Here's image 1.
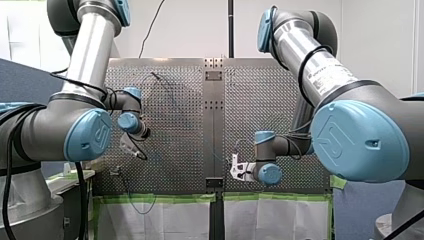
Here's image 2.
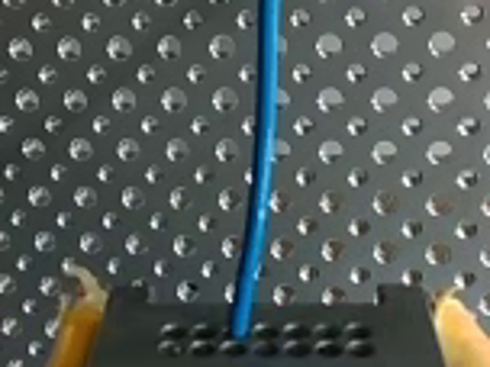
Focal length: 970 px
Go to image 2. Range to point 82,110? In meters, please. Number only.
0.378

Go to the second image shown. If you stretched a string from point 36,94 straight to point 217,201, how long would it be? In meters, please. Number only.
0.082

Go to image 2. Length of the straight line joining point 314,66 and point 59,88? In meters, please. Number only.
0.100

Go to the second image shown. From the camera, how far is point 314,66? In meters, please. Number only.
0.354

